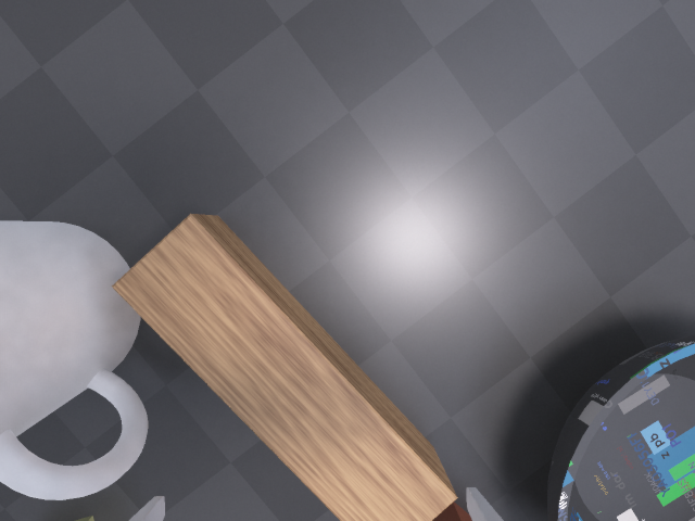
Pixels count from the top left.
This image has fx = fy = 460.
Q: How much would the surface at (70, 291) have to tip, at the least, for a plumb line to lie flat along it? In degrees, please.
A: 0 deg
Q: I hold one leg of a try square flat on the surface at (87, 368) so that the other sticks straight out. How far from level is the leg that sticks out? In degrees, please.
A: 0 deg
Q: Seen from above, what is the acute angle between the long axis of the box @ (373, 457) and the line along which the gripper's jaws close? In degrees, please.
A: 49 deg
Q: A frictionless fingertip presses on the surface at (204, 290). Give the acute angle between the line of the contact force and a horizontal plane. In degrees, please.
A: 90 deg
